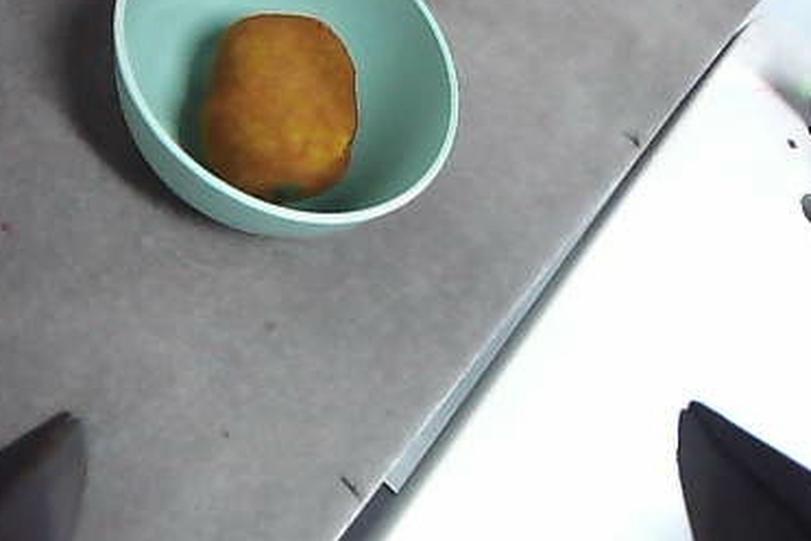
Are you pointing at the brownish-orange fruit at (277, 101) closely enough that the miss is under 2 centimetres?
Nope
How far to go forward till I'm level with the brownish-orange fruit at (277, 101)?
Roughly 21.8 centimetres
